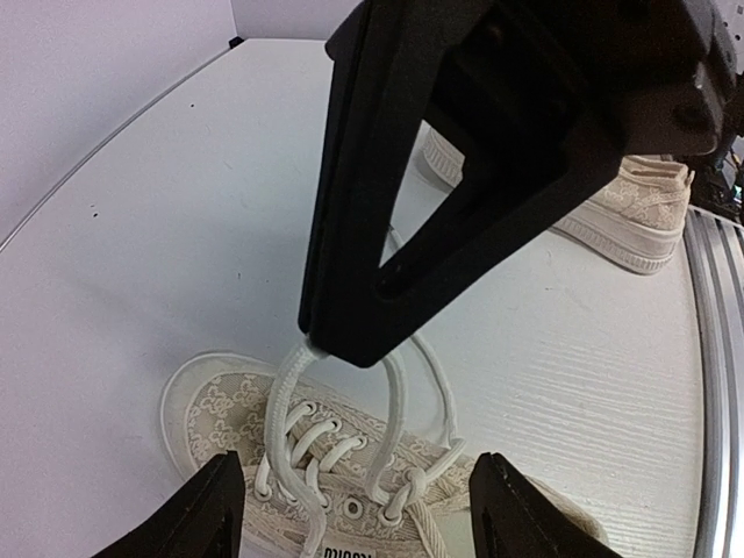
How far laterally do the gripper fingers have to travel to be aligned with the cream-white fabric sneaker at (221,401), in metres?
left by 0.074 metres
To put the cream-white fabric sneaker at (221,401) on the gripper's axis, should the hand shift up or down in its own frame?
down
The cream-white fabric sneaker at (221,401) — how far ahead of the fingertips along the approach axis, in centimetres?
8.0 centimetres
